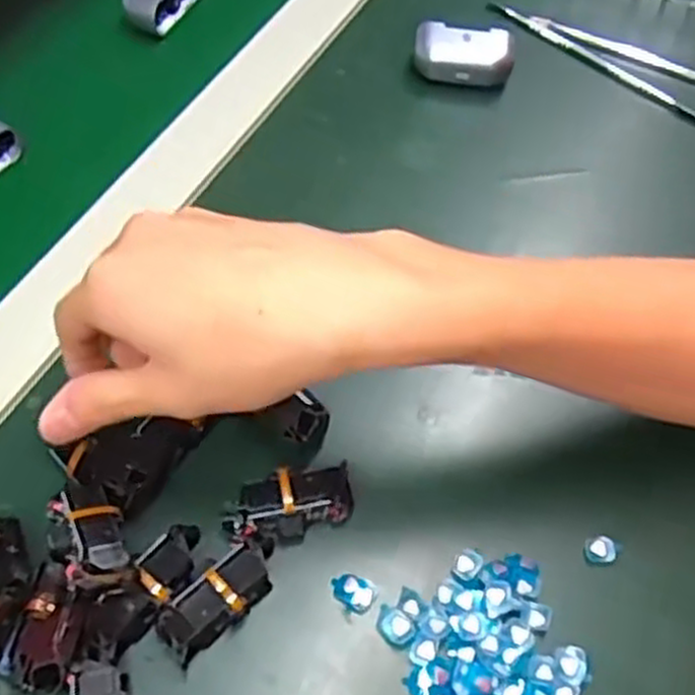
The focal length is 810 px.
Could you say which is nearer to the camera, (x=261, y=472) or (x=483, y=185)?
(x=261, y=472)

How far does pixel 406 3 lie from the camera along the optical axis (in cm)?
53.2

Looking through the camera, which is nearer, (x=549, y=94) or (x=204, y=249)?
(x=204, y=249)

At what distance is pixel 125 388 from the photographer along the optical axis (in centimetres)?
28.7

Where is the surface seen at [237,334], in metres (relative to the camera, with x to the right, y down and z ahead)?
(-0.035, -0.004, 0.259)

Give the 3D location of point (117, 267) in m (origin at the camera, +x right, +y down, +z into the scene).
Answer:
(-0.077, -0.027, 0.272)

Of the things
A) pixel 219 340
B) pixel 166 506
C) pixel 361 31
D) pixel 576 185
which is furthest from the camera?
pixel 361 31

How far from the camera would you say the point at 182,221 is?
28.2 cm

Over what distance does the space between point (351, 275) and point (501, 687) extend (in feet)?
0.553

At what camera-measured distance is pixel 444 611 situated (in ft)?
1.053

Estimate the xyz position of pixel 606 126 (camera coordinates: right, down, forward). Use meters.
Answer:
(0.156, -0.134, 0.487)

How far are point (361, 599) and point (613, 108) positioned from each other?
1.113ft

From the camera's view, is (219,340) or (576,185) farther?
(576,185)

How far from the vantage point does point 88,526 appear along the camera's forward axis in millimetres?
304

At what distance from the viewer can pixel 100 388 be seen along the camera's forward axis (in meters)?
0.292

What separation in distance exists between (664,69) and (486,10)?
121 mm

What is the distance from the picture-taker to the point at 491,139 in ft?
1.570

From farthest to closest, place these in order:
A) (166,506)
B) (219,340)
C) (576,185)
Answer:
(576,185) → (166,506) → (219,340)

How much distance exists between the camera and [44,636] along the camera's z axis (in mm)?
297

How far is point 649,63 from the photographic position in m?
0.511

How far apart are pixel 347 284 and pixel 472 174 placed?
9.04 inches

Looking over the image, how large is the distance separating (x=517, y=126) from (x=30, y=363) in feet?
1.002

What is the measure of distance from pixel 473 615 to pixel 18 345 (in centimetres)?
24.7
